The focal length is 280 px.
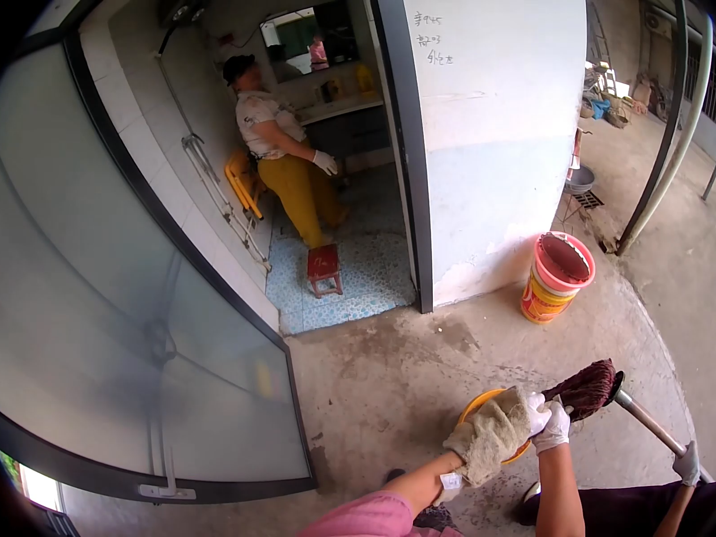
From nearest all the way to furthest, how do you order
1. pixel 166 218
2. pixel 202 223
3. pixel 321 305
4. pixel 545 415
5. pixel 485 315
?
pixel 545 415 → pixel 166 218 → pixel 202 223 → pixel 485 315 → pixel 321 305

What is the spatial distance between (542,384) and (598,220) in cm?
173.4

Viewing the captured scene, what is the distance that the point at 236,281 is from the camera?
50.87 inches

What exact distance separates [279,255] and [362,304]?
2.756 ft

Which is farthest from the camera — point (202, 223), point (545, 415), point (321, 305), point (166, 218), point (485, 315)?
point (321, 305)

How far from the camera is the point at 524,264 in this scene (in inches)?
54.48

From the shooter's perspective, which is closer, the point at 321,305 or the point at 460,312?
the point at 460,312

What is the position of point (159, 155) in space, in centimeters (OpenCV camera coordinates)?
(-78.1, -43.6, 79.7)

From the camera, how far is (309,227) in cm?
183.5

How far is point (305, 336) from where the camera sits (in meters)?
1.660

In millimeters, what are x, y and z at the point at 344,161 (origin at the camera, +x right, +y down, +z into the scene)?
(-129, -962, 2353)

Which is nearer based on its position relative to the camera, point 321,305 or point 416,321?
point 416,321

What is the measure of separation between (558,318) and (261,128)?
198.4 centimetres

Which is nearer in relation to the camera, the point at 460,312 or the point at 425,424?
the point at 425,424

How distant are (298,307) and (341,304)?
29.9cm

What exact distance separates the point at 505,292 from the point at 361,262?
3.233 ft

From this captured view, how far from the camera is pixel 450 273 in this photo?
52.43 inches

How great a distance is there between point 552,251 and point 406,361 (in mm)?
958

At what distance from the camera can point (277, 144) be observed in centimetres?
126.4

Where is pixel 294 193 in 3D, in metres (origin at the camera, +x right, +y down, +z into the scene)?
(-0.382, -0.447, 1.583)

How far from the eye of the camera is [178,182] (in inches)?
36.82

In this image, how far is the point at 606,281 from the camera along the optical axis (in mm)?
1380

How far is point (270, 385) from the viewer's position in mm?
1179
